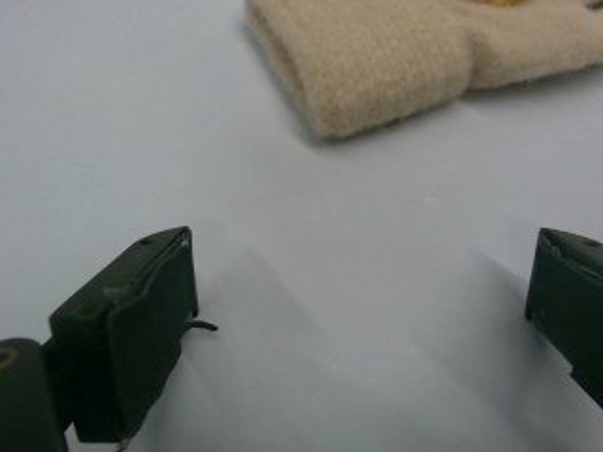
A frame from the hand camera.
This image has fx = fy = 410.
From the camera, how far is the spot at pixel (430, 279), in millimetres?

105 millimetres

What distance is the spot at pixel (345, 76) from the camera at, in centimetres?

11.5 centimetres

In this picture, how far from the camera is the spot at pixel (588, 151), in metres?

0.121 metres

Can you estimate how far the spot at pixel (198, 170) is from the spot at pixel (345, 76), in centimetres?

5.1 centimetres

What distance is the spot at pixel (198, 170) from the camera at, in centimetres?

12.6 centimetres

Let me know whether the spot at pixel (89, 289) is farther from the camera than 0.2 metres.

nope

